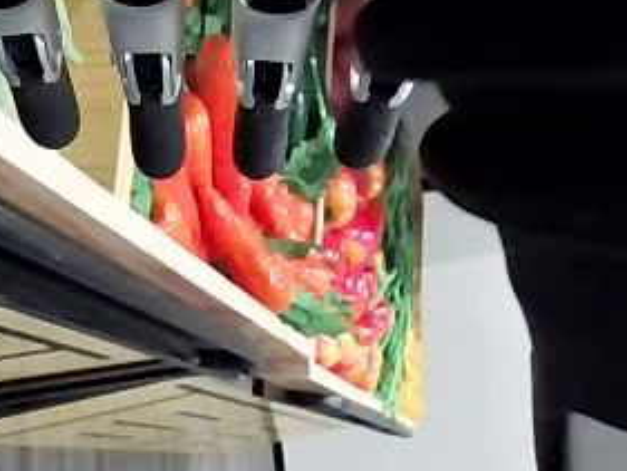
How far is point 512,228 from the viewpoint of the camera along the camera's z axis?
0.070 meters

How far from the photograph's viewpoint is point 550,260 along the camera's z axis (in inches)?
2.71

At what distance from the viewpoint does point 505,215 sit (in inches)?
2.73

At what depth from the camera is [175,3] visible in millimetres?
138

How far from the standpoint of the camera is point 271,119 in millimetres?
168

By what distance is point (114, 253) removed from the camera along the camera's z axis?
1.039 feet
